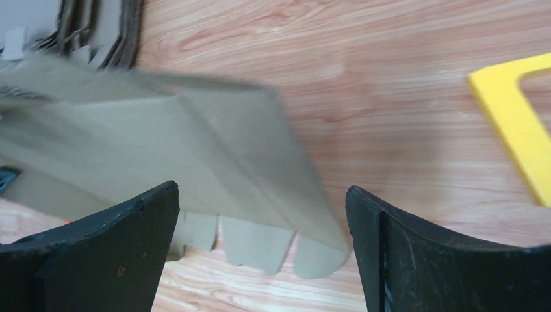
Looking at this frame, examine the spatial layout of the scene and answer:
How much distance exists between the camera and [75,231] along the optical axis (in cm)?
8.1

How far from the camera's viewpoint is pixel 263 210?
0.820 ft

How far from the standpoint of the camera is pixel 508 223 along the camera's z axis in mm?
184

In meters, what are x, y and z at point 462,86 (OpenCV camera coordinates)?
(0.141, -0.050, 0.204)

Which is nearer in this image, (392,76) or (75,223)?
(75,223)

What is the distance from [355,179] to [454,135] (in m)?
0.079

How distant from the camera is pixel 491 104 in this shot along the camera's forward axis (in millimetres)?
182

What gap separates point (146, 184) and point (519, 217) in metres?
0.286

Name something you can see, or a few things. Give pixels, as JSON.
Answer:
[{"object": "paper box", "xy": [162, 142]}]

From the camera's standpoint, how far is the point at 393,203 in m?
0.218

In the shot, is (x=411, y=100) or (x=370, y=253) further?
(x=411, y=100)

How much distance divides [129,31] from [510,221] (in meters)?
0.455

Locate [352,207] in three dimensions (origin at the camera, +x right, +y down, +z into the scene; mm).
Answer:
(38, 25, 133)

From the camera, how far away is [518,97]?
17.6 cm

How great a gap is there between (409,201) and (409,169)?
2.4 cm

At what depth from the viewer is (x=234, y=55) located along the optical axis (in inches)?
12.14

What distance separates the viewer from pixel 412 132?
0.216m

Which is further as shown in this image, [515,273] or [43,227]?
[43,227]
